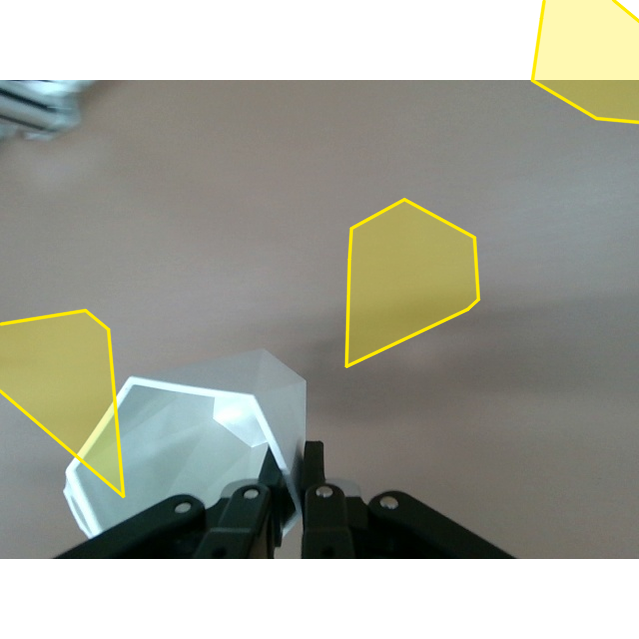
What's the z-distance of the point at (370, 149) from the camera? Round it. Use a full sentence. The distance between the lens and the point at (370, 149) is 33 cm.
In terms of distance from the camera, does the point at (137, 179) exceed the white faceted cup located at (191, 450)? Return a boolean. true
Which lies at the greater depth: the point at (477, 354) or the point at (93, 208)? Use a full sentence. Looking at the point at (477, 354) and the point at (93, 208), the one further back is the point at (93, 208).
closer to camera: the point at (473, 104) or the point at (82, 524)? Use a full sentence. Checking the point at (473, 104) against the point at (82, 524), the one with less depth is the point at (82, 524).
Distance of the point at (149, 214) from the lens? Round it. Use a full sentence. The distance between the lens and the point at (149, 214) is 44 cm.
